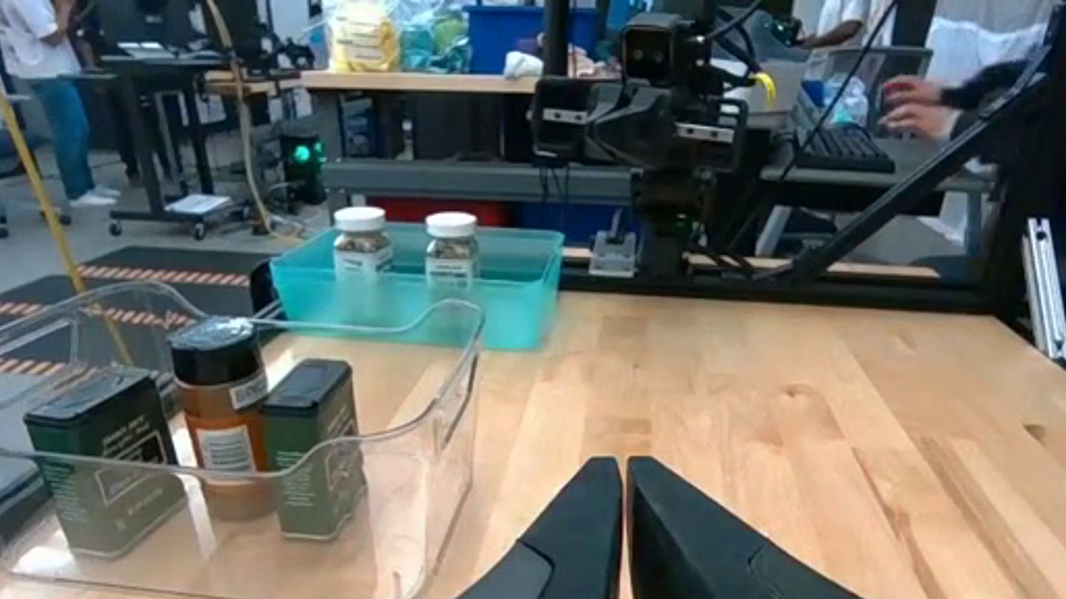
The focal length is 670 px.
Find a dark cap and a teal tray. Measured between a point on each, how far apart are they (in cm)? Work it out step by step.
Dark cap: at (212, 349), depth ≈ 34.4 cm
Teal tray: at (347, 301), depth ≈ 61.3 cm
Difference in the image plane ≈ 5.7 cm
Depth difference = 61.3 − 34.4 = 26.9 cm
Straight-line distance = √(difference in the image plane² + depth difference²) = √(5.7² + 26.9²) = 27.5 cm
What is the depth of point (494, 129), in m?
2.49
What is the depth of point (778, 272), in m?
0.75
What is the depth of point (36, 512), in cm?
35.6
